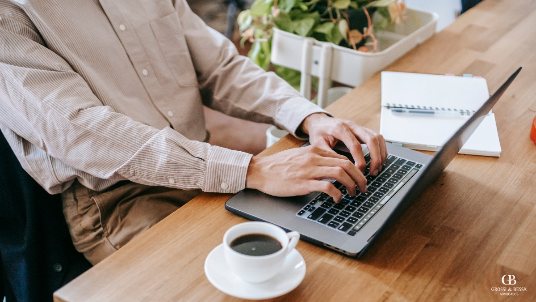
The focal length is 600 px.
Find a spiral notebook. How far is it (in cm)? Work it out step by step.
Position in the image: (437, 101)
Endpoints: (381, 98), (496, 126)
Apparent size = √((496 - 381)² + (126 - 98)²) = 118 px
Actual size ≈ 21.7 cm
Depth = focal length × actual size / apparent size = 600 × 21.7 / 118 = 110.3 cm
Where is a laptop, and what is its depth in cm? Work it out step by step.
Position in the image: (362, 207)
Endpoints: (246, 218), (519, 71)
Apparent size = √((519 - 246)² + (218 - 71)²) = 310 px
Actual size ≈ 43.5 cm
Depth = focal length × actual size / apparent size = 600 × 43.5 / 310 = 84.2 cm
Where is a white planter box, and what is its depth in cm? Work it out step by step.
Position in the image: (353, 58)
Endpoints: (274, 63), (434, 31)
Apparent size = √((434 - 274)² + (63 - 31)²) = 163 px
Actual size ≈ 37.6 cm
Depth = focal length × actual size / apparent size = 600 × 37.6 / 163 = 138.4 cm
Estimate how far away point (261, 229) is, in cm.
75.7
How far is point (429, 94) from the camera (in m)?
1.141
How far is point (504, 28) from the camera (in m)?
1.460
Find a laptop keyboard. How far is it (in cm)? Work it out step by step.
Position in the image: (362, 202)
Endpoints: (316, 222), (421, 163)
Apparent size = √((421 - 316)² + (222 - 163)²) = 120 px
Actual size ≈ 17.3 cm
Depth = focal length × actual size / apparent size = 600 × 17.3 / 120 = 86.5 cm
